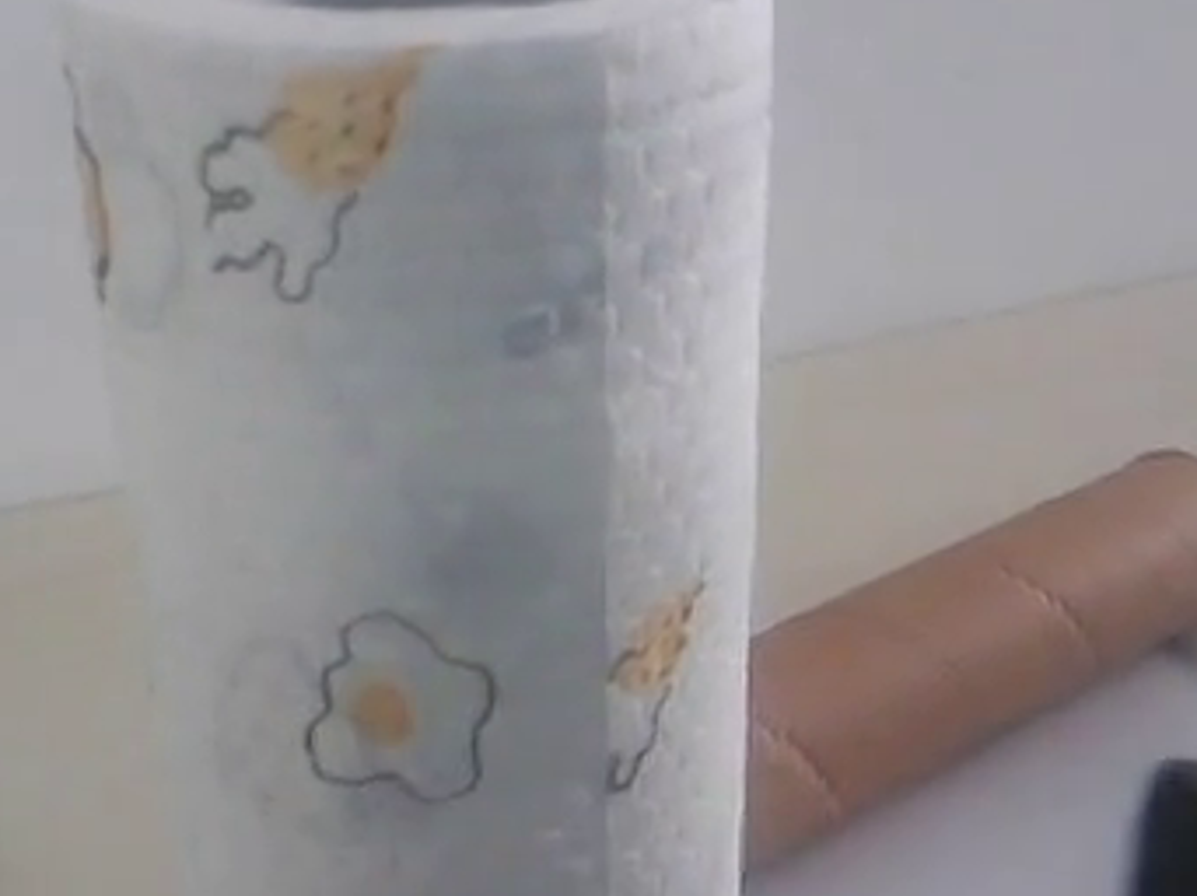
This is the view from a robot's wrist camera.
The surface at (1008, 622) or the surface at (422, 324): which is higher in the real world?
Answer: the surface at (422, 324)
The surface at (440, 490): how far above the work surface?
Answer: roughly 20 cm
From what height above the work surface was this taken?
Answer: roughly 28 cm
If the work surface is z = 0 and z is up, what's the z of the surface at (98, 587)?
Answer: roughly 0 cm
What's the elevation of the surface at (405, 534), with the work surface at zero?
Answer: roughly 19 cm
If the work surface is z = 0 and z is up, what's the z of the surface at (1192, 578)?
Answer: roughly 3 cm
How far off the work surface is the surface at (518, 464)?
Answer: roughly 20 cm
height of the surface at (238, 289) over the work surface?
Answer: roughly 22 cm
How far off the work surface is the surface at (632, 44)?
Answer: roughly 24 cm
